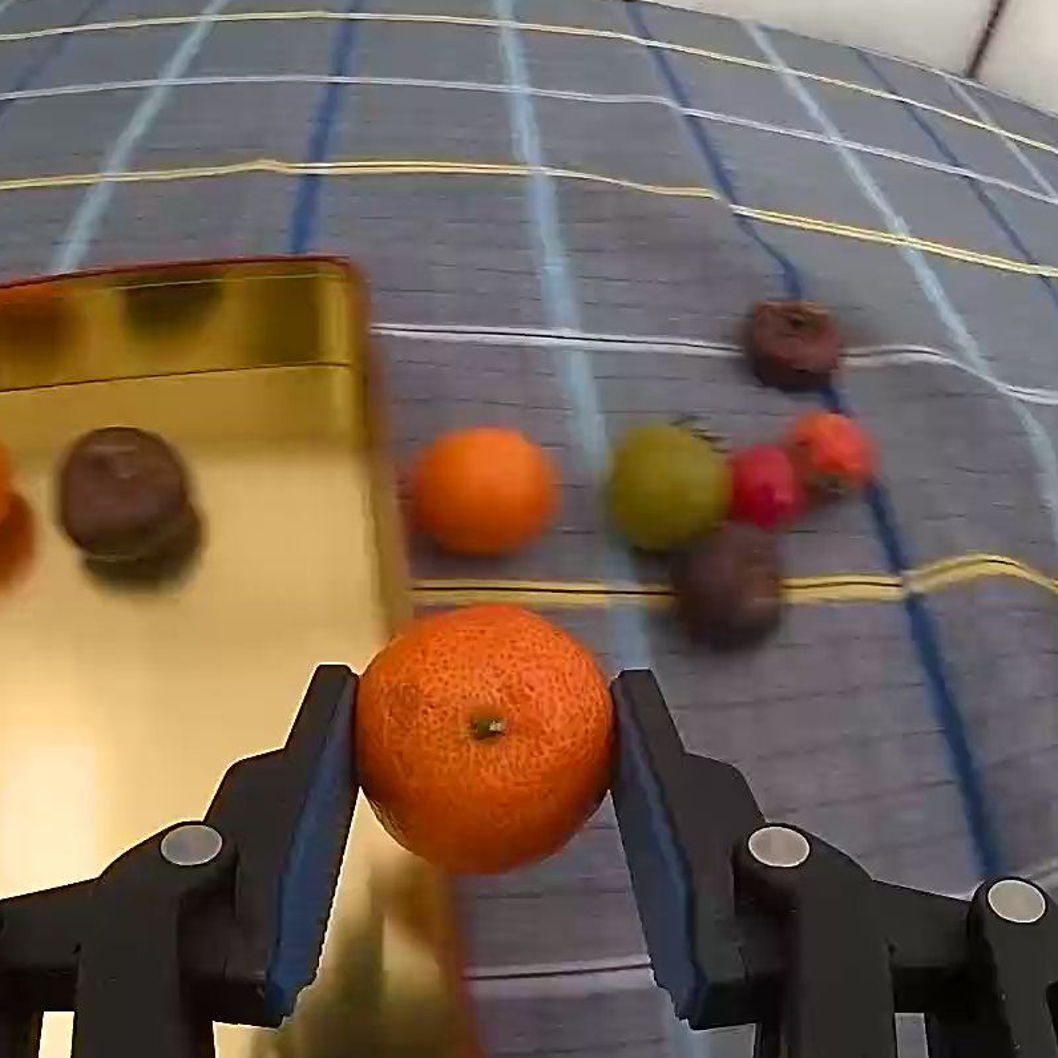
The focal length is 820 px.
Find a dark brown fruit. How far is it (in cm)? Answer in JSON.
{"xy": [725, 576], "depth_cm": 21.8}
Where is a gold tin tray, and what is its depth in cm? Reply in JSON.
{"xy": [0, 714], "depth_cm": 19.4}
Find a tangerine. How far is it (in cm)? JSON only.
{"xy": [480, 719], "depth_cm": 10.4}
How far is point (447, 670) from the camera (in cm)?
10.8
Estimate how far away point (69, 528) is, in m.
0.21
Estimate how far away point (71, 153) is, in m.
0.36
